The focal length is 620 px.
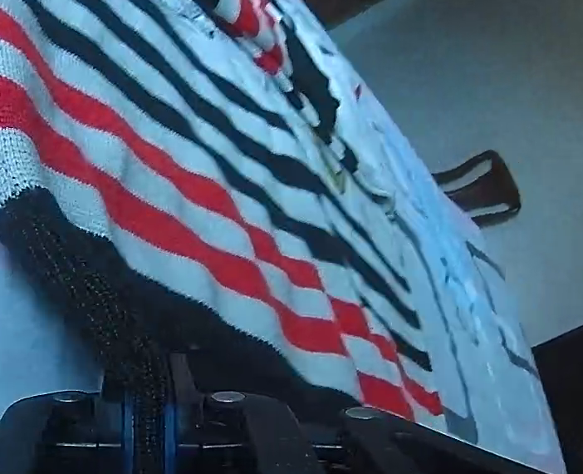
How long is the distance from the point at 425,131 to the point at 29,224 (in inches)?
128.94

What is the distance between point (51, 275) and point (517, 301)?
2716 mm

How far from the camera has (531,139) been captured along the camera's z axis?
2.91 m

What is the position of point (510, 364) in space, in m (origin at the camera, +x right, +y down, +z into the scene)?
(0.359, 0.200, 0.947)

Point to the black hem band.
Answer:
[96,284]

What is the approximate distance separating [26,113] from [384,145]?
0.64 meters

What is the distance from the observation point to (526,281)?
2634 mm

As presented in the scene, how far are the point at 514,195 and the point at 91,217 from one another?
112.06 inches

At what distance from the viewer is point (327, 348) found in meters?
0.28

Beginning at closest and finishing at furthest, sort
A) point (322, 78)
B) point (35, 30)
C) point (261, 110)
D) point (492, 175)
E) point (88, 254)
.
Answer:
point (88, 254), point (35, 30), point (261, 110), point (322, 78), point (492, 175)

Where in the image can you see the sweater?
(146, 109)

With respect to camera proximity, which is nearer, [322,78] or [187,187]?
[187,187]

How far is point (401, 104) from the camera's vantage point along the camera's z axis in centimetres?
343.5

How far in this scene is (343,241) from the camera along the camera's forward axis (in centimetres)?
39.1

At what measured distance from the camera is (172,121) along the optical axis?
24.7 cm

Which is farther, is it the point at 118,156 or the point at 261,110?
the point at 261,110

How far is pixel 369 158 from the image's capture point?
0.54m

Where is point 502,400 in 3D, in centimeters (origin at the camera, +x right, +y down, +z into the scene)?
(29.7, 21.9, 80.3)

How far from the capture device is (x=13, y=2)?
173 mm
